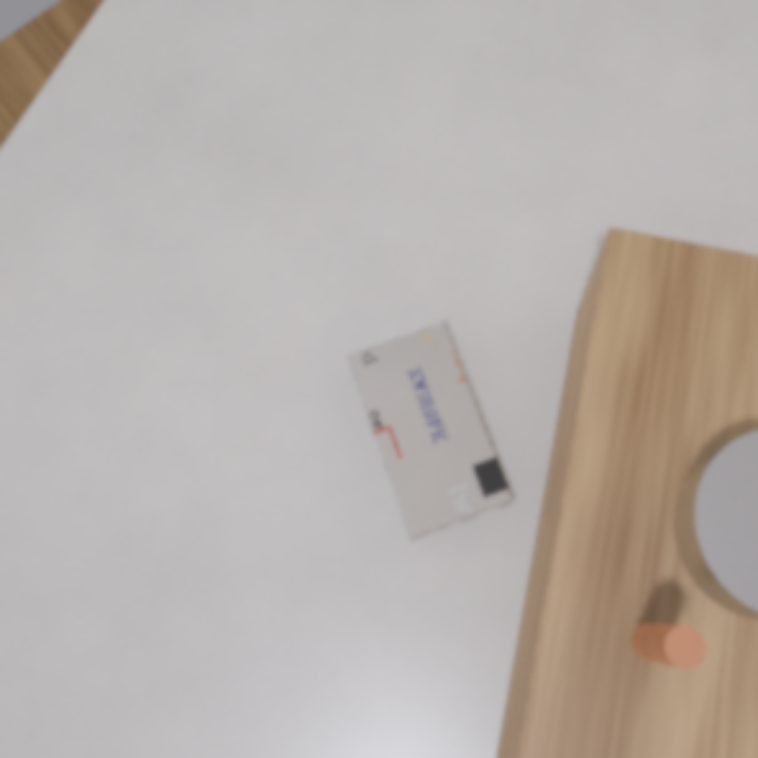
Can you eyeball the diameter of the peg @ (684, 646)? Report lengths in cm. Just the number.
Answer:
0.8
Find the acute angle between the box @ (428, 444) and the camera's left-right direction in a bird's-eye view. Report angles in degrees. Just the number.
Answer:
71
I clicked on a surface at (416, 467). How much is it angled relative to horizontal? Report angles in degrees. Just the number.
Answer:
0
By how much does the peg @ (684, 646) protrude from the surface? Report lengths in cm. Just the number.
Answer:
3.7
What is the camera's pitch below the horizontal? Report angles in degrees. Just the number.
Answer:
75
